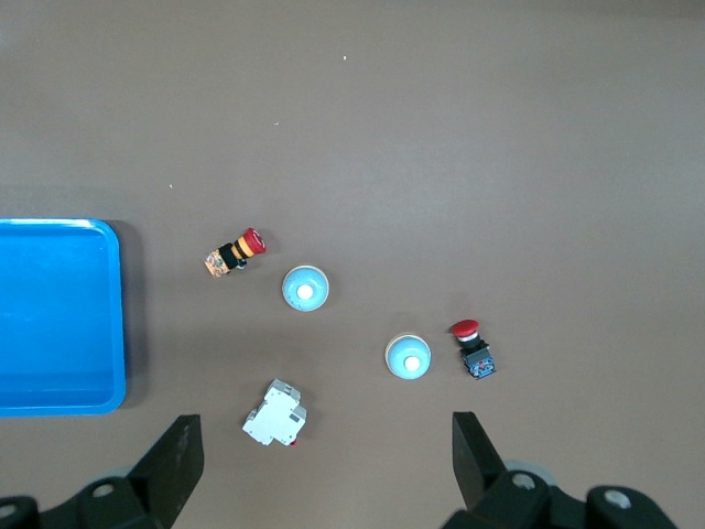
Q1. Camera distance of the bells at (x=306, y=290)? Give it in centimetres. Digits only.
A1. 56.3

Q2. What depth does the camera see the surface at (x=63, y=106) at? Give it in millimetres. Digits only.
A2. 560

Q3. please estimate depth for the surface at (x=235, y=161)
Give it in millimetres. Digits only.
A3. 578

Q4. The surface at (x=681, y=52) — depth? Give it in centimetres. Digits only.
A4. 59.3

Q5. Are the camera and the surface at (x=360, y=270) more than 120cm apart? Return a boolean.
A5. False

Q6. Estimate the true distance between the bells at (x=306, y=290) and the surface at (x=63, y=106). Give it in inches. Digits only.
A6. 16.0

